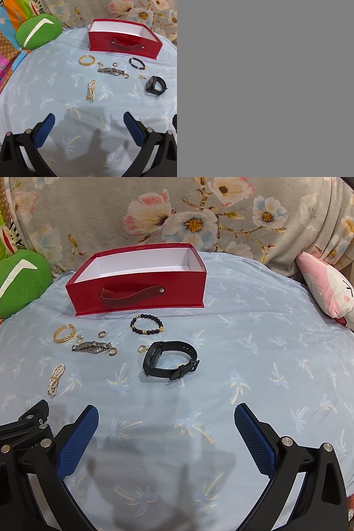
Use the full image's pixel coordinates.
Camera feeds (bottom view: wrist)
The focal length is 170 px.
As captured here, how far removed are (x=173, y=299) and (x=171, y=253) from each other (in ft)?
0.796

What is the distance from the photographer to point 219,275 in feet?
1.728

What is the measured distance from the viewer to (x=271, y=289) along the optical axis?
50.4 cm

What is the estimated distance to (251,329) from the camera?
1.121ft

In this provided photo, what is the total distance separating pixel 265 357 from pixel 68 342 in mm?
396

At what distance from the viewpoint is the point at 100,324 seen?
13.16 inches

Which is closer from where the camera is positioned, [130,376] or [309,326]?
[130,376]

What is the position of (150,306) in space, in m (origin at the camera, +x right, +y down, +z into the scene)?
(-0.061, -0.113, 0.381)

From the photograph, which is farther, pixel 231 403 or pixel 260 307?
pixel 260 307

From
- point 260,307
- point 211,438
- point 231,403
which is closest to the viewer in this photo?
point 211,438

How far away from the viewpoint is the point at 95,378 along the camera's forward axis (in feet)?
0.807

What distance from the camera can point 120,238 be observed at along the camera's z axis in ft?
1.695

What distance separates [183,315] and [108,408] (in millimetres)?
248

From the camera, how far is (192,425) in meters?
0.203

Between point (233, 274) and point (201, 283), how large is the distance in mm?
267

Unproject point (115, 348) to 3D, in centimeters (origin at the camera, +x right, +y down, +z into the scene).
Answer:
(-11.0, -1.1, 28.9)

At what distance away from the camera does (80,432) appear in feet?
0.252

